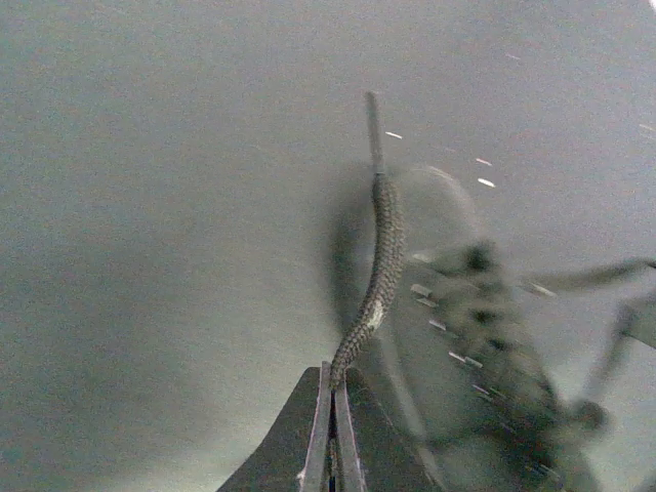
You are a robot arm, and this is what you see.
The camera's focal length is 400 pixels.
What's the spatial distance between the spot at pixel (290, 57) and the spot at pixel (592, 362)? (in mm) 289
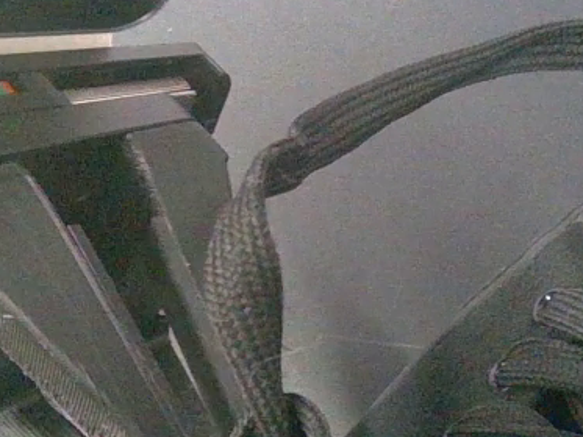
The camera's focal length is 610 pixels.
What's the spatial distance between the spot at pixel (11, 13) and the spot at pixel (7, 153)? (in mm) 20
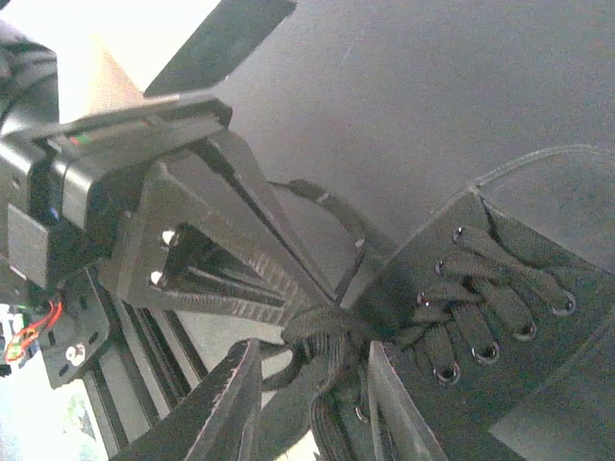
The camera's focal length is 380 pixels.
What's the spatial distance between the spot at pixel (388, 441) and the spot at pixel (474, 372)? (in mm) 65
